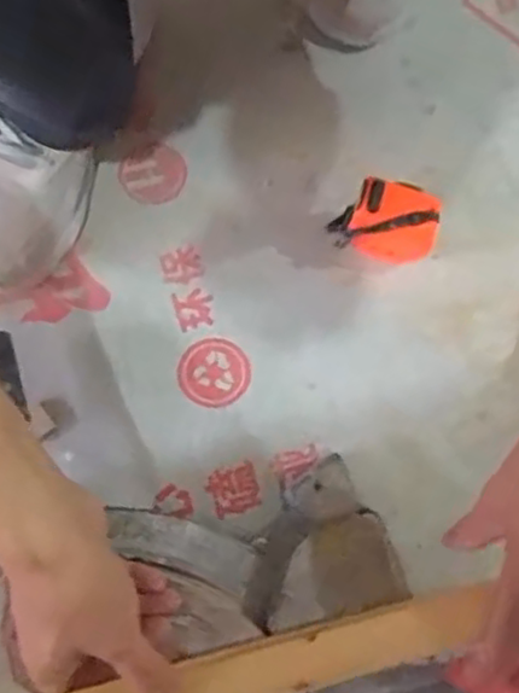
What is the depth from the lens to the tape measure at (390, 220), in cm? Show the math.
Edge pixels: (347, 206), (432, 249)
Physical size across the view ≈ 7.2 cm
Size in pixels = √((432 - 347)² + (249 - 206)²) = 95 px
Focal length ≈ 790 px
Distance from the camera = focal length × physical size / size in pixels = 790 × 7.2 / 95 = 59.9 cm
